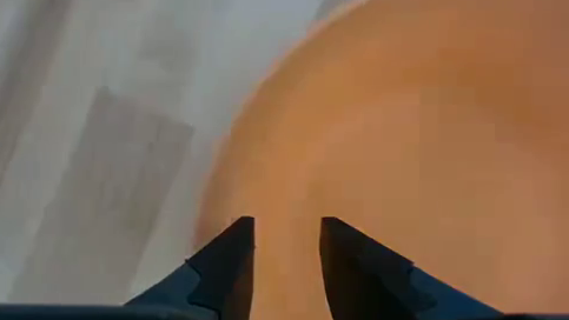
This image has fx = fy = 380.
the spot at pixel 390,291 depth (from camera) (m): 0.065
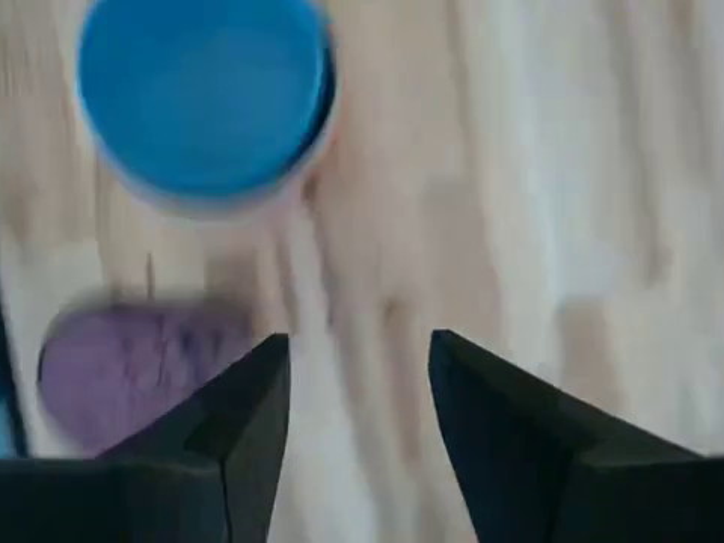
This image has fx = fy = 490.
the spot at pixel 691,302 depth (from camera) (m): 0.373
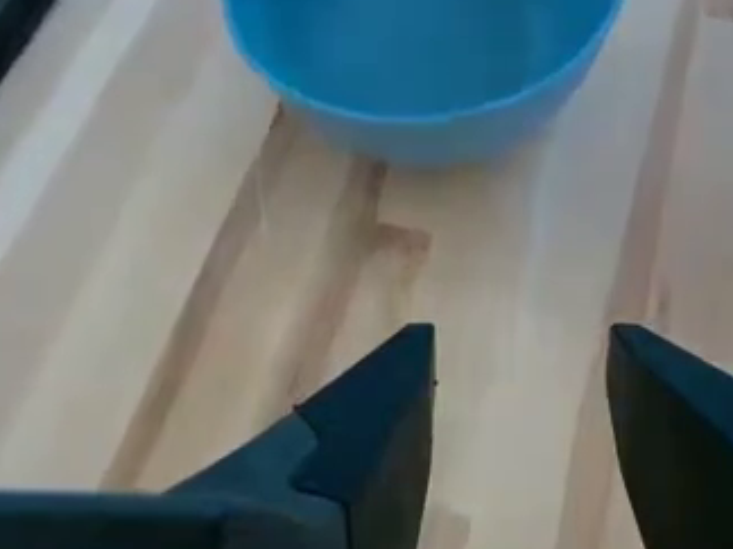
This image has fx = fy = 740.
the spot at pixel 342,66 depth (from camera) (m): 0.326
